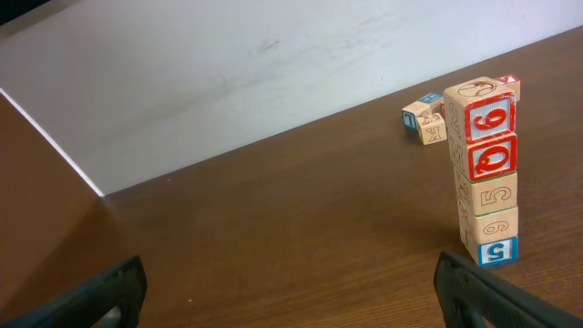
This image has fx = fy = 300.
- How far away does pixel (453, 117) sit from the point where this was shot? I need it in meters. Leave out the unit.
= 0.201
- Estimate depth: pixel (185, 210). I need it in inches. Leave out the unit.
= 19.9
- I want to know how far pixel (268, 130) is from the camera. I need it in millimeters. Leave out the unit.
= 651
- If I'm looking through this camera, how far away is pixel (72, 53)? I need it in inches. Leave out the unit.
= 22.4
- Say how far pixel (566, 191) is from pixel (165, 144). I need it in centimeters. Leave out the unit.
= 67.3
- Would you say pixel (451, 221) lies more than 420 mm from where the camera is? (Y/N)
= N.
